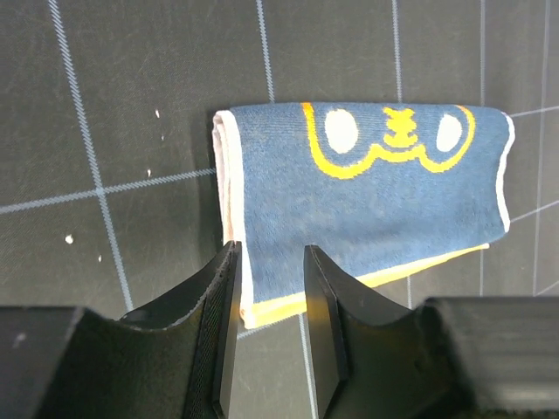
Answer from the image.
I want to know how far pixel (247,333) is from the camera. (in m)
Close to 0.225 m.
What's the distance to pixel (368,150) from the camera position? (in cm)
That's 22.3 cm.
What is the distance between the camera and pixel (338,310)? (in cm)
It's about 7.8 cm away.
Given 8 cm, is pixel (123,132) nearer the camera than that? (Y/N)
N
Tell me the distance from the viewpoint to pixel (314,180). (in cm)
20.7 cm or so.
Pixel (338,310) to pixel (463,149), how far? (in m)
About 0.243 m apart.
